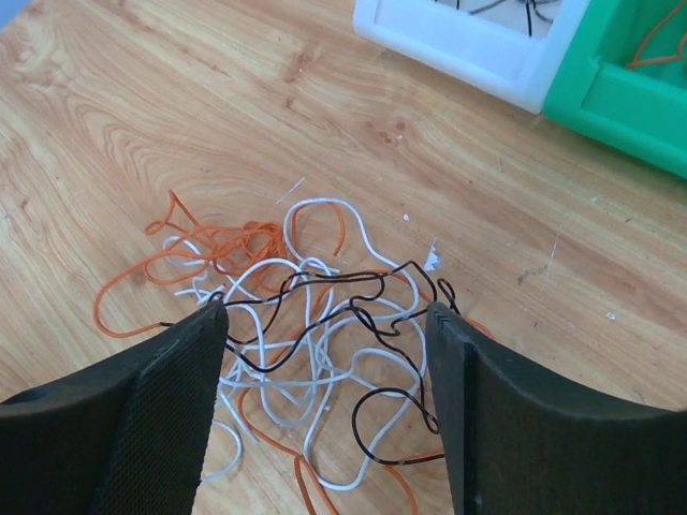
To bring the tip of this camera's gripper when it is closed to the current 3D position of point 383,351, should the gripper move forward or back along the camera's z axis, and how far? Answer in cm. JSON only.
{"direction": "forward", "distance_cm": 6.8}

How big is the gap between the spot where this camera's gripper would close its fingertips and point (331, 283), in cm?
8.9

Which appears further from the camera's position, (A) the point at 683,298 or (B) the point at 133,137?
(B) the point at 133,137

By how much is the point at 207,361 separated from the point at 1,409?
0.209 ft

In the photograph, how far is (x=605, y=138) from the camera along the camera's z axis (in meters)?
0.195

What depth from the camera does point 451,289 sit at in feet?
0.721

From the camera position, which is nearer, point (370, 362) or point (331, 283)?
point (370, 362)

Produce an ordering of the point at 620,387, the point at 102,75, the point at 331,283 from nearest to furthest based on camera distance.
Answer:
the point at 620,387
the point at 331,283
the point at 102,75

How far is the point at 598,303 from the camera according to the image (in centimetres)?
19.9

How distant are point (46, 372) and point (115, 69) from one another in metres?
0.237

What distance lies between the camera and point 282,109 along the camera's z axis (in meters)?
0.295

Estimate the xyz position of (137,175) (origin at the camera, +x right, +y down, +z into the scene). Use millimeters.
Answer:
(-138, -55, 310)

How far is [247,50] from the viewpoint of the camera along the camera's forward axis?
0.326 m

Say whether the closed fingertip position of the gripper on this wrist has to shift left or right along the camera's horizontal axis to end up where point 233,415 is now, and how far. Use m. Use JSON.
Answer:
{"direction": "left", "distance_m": 0.049}

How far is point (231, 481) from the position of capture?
214mm

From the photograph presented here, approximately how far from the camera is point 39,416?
2.32 inches

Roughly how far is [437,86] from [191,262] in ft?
0.578

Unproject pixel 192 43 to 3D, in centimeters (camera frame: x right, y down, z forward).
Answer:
(-11.4, -16.2, 34.8)

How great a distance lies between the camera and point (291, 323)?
236mm

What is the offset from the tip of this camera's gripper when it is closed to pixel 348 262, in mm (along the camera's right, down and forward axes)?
(8, -16, 91)

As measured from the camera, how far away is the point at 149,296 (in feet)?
0.881

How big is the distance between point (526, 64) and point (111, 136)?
0.281 meters

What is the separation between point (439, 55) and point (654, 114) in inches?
4.02

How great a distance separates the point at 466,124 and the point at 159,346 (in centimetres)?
20.6

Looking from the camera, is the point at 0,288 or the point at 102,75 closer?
the point at 0,288

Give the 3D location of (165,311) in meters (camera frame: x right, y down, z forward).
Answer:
(-0.100, 0.031, 0.262)

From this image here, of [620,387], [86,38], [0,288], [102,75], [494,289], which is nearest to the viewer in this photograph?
[620,387]
